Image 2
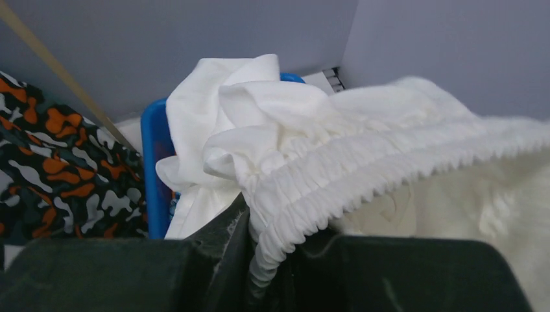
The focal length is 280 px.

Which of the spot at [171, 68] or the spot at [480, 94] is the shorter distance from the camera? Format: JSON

{"value": "spot at [480, 94]"}

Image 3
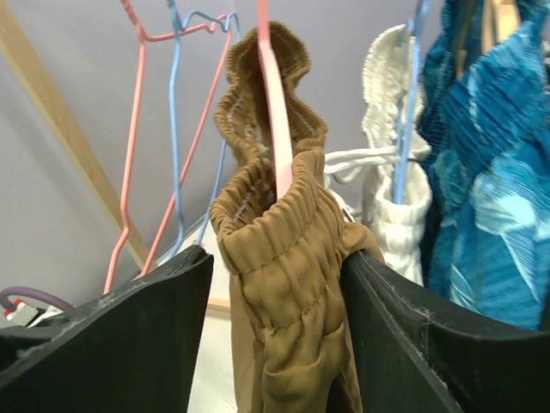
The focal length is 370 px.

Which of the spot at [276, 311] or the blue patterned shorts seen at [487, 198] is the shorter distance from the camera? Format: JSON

{"value": "spot at [276, 311]"}

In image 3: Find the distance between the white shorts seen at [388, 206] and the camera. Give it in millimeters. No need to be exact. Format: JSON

{"value_mm": 222}

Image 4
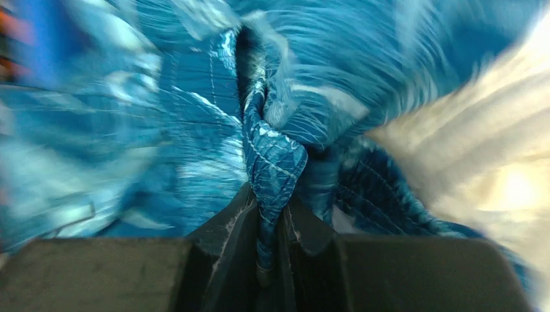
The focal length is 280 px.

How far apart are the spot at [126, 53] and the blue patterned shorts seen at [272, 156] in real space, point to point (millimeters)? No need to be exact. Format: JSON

{"value_mm": 130}

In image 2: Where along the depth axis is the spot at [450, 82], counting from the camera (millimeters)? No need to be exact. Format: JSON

{"value_mm": 406}

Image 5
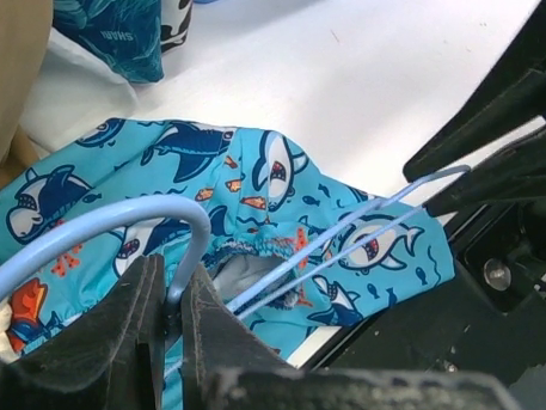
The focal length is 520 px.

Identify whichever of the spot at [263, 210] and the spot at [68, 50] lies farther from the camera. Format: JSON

{"value": "spot at [263, 210]"}

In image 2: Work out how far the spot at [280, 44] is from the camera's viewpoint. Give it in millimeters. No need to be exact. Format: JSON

{"value_mm": 595}

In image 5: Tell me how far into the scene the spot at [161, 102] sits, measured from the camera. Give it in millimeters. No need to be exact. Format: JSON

{"value_mm": 448}

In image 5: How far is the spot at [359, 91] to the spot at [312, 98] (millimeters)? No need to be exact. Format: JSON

{"value_mm": 55}

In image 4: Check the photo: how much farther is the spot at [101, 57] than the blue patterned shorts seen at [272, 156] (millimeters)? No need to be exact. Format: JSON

{"value_mm": 69}

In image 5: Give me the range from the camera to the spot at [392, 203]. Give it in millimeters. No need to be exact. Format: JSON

{"value_mm": 489}

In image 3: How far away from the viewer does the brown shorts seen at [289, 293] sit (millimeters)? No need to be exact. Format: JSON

{"value_mm": 103}

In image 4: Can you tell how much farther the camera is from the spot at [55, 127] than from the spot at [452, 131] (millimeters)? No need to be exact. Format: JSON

{"value_mm": 31}

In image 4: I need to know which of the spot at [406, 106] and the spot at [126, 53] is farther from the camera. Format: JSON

{"value": "spot at [126, 53]"}

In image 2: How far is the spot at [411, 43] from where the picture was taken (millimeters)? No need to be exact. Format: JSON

{"value_mm": 456}

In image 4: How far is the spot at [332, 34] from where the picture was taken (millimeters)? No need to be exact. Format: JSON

{"value_mm": 138}

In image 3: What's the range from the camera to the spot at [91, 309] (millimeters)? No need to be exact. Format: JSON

{"value_mm": 81}

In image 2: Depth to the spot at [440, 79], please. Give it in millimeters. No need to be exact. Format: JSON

{"value_mm": 421}

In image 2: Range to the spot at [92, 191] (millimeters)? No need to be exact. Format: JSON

{"value_mm": 447}

